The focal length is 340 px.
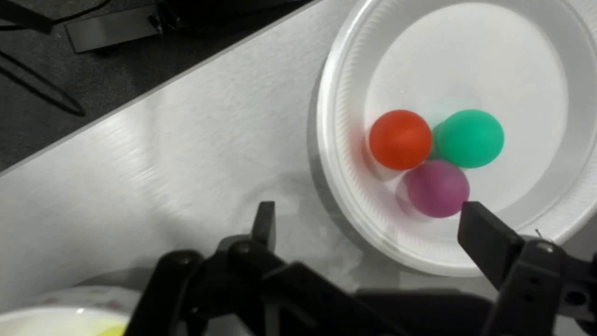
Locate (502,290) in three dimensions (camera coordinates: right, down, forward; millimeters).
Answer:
(52, 31, 88)

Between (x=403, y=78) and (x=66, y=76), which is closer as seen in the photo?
(x=403, y=78)

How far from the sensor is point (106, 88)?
93.3 cm

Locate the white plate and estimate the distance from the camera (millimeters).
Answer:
(494, 52), 240 millimeters

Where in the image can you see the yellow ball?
(111, 331)

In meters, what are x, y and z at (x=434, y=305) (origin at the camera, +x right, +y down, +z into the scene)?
(0.036, 0.036, 0.091)

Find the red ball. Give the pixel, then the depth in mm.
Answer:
(400,140), 203 mm

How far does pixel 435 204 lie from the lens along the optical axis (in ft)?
0.698

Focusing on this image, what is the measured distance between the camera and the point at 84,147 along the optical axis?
22.1 centimetres

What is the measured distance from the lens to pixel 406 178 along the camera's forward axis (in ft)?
0.772

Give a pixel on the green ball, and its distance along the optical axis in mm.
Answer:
[471, 139], 212 mm

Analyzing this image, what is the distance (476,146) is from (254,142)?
14.2cm

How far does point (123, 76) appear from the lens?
0.933 metres

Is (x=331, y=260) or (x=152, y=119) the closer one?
(x=152, y=119)

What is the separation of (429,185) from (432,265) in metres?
0.067

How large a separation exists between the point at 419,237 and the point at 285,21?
17.6 centimetres

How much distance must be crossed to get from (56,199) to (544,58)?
1.142 feet

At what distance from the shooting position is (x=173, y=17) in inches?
33.88

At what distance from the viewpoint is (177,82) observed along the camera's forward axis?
22.2 centimetres

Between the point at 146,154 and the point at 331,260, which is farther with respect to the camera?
the point at 331,260

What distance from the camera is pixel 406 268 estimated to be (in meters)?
0.266
